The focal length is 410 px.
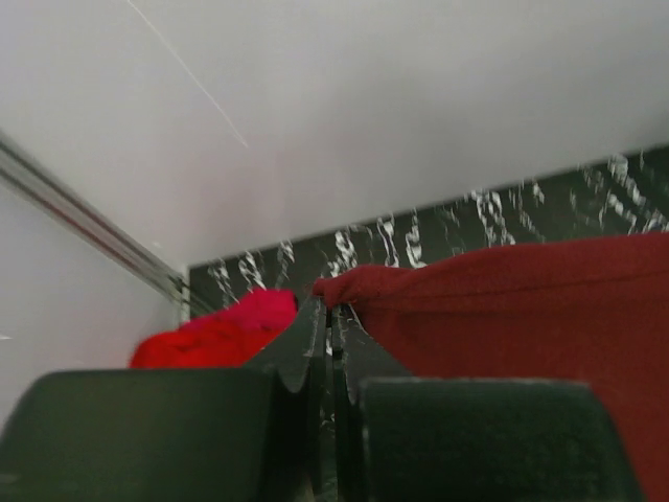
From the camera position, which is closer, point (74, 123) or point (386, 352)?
point (386, 352)

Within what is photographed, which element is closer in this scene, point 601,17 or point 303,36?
point 303,36

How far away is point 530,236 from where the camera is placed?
0.610 metres

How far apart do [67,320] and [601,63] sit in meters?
0.690

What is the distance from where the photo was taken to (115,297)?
55.4cm

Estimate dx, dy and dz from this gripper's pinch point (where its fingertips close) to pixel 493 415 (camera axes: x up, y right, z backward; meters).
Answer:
(0.005, 0.016, 0.114)

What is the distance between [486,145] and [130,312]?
559mm

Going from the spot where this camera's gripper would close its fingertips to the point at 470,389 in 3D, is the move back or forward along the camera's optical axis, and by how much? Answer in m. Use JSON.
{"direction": "back", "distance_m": 0.111}

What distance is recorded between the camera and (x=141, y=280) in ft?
2.065

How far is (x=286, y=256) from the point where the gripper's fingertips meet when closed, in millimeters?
529

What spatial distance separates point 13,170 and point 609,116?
0.738 m

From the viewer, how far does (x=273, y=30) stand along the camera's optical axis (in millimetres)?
369

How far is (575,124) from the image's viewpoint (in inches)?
22.26

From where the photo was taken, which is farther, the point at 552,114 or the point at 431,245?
the point at 431,245

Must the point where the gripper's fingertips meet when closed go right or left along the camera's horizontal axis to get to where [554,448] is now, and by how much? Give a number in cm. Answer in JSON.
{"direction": "right", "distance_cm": 1.8}

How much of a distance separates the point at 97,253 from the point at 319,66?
37.6 cm

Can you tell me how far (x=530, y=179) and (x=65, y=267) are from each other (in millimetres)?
673

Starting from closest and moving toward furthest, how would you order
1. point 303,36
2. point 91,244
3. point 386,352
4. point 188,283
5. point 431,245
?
point 386,352 → point 303,36 → point 91,244 → point 431,245 → point 188,283

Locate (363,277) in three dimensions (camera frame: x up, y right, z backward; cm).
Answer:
(-0.8, 1.0, -14.3)

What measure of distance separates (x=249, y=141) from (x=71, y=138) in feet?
0.608

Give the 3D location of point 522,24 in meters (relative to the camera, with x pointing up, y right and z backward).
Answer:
(0.236, 0.191, -0.413)

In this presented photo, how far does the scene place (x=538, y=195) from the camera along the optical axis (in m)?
0.640

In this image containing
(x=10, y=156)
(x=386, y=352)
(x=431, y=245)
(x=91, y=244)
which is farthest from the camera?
(x=431, y=245)

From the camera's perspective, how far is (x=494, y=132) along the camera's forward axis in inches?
21.58

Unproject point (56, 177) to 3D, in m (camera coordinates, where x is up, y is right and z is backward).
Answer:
(0.089, -0.322, -0.465)

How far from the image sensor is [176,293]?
2.275ft

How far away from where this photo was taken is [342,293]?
137 millimetres
